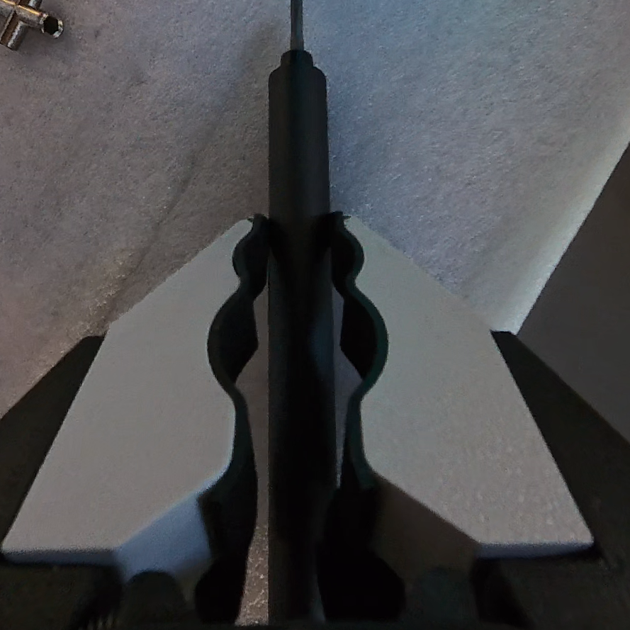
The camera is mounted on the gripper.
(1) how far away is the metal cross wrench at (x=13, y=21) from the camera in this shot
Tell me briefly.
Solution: It's roughly 198 mm from the lens.
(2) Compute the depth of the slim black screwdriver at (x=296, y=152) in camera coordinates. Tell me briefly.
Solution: Maybe 139 mm.
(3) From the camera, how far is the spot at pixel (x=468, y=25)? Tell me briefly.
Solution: It's 156 mm away.
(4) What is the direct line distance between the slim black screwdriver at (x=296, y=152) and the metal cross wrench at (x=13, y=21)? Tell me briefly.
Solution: About 138 mm.
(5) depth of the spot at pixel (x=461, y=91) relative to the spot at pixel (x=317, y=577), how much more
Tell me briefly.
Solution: By about 21 mm.
